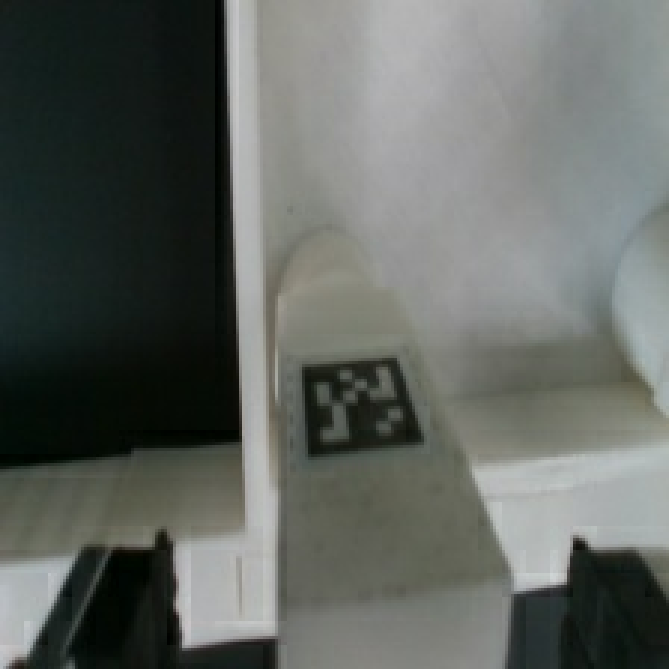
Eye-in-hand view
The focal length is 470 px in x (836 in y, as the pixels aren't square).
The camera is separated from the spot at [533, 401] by 16.4cm.
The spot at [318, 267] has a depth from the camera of 13.5cm.
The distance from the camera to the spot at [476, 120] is 14.7cm.
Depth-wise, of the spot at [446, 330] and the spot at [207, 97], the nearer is the spot at [207, 97].
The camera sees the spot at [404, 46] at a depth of 14.0cm.
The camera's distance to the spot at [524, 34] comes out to 14.3cm.
